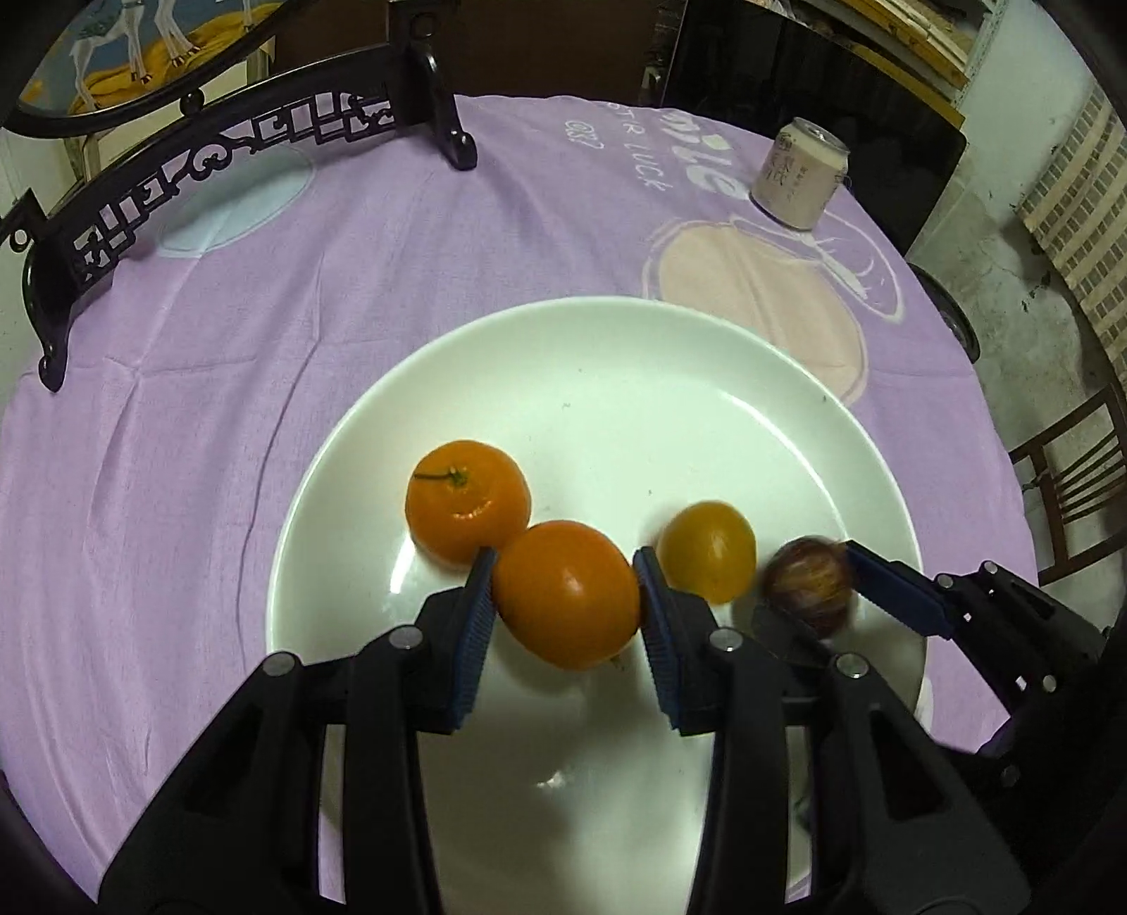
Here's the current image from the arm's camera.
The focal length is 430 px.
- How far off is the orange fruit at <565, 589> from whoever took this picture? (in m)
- 0.098 m
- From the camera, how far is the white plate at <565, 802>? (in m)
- 0.114 m
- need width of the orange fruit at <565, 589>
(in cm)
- 3.4 cm
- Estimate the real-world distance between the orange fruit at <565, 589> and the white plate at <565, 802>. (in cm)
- 9.3 cm
